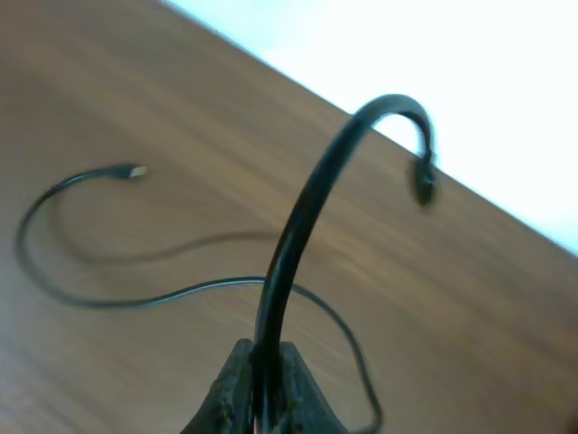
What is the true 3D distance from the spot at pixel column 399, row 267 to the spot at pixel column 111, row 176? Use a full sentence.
The straight-line distance between the spot at pixel column 399, row 267 and the spot at pixel column 111, row 176 is 30.4 centimetres.
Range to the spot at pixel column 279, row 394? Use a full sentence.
The distance from the camera to the spot at pixel column 279, row 394 comes out to 6.7 centimetres.
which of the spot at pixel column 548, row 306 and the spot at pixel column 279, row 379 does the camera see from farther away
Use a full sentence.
Given the spot at pixel column 548, row 306 and the spot at pixel column 279, row 379, the farther one from the lens is the spot at pixel column 548, row 306.
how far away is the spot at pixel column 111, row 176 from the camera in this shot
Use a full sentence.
The estimated depth of the spot at pixel column 111, row 176 from the camera is 38.5 centimetres.
